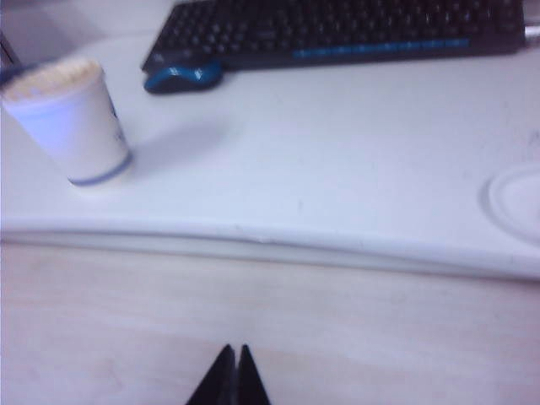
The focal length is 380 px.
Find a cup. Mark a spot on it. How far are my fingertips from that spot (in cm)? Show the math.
Where the fingertips would meet: pixel (238, 350), depth ≈ 9.6 cm
Cup: pixel (72, 126), depth ≈ 27.8 cm
Forward = object depth - fingertip depth = 27.8 - 9.6 = 18.2 cm
Right of the fingertips ≈ -13.7 cm
Down from the fingertips ≈ -9.1 cm
Total distance = sqrt(forward^2 + right^2 + down^2) = sqrt(18.2^2 + (-13.7)^2 + (-9.1)^2) = 24.5 cm
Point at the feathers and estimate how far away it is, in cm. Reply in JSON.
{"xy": [53, 78], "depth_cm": 30.3}
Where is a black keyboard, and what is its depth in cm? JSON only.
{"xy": [337, 29], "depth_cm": 43.3}
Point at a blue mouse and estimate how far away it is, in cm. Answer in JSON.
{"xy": [181, 76], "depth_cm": 43.1}
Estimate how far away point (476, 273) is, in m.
0.229
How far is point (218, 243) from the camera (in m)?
0.293
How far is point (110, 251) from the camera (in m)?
0.359
